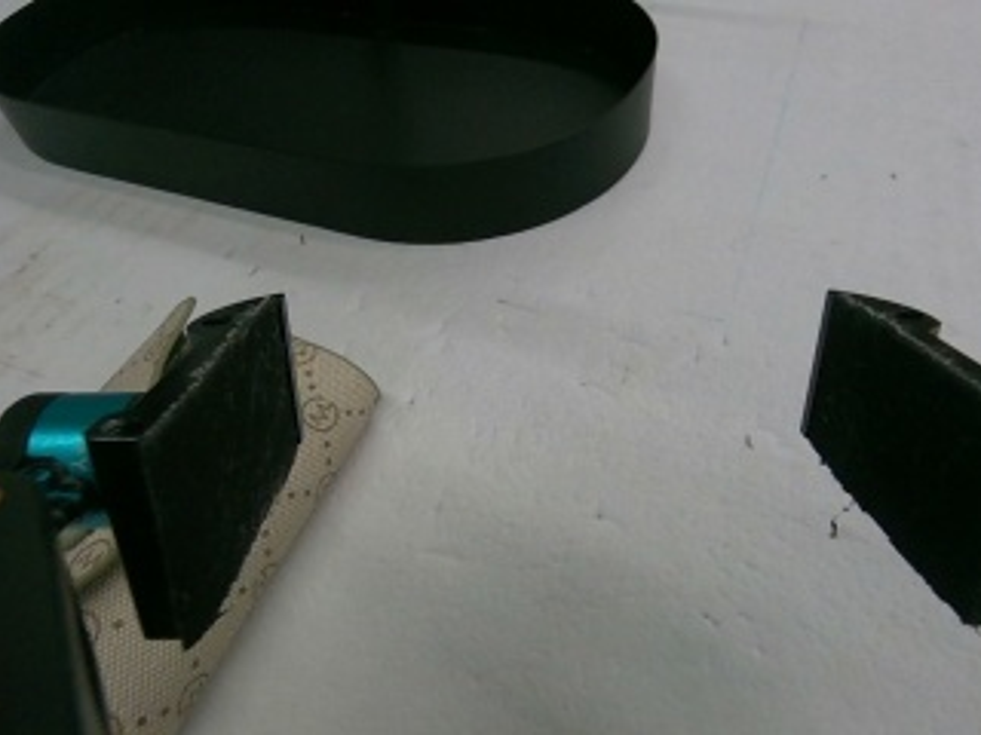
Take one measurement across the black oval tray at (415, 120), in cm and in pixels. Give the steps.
Real size ≈ 24.8 cm
Edges: (10, 120), (648, 120)
Size in the image = 648 - 10 = 638 px
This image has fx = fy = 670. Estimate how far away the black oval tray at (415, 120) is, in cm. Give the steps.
Depth = focal length · real size / size in the image = 670 · 24.8 / 638 = 26.0 cm
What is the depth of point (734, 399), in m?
0.170
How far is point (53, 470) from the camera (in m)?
0.074
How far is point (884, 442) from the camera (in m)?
0.088
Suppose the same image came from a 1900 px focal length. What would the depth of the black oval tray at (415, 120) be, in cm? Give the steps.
Depth = focal length · real size / size in the image = 1900 · 24.8 / 638 = 73.9 cm
